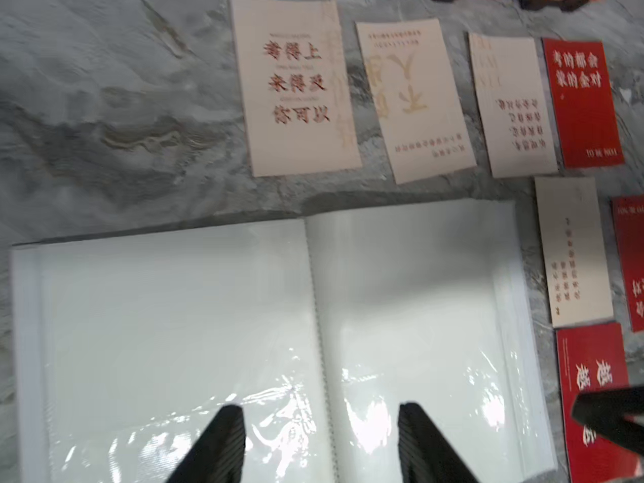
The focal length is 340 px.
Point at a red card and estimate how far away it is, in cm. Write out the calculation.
Pixel: (577, 60)
Opposite edges: (571, 41), (595, 167)
Apparent size = sqrt((595 - 571)^2 + (167 - 41)^2) = 128 px
Real size: about 14.1 cm
Depth = focal length * real size / apparent size = 340 * 14.1 / 128 = 37.5 cm
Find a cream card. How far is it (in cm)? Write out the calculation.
Pixel: (287, 35)
Opposite edges: (285, 2), (307, 172)
Apparent size = sqrt((307 - 285)^2 + (172 - 2)^2) = 171 px
Real size: about 14.1 cm
Depth = focal length * real size / apparent size = 340 * 14.1 / 171 = 28.0 cm
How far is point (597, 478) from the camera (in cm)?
33.4
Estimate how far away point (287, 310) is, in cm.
24.9
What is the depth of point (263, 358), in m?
0.243
